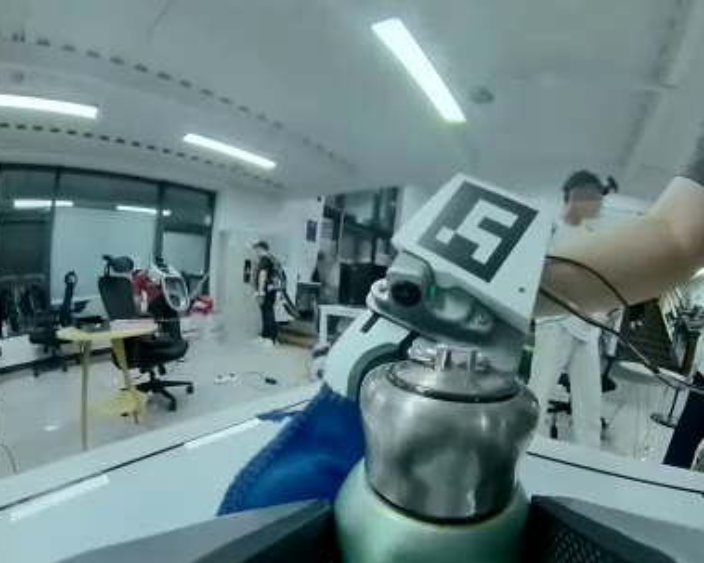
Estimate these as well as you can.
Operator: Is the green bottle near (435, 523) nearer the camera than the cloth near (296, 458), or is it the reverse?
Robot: The green bottle is in front.
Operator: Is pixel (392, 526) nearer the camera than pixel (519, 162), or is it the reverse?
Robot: Pixel (392, 526) is in front.
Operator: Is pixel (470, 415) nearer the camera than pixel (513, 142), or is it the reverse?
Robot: Pixel (470, 415) is in front.
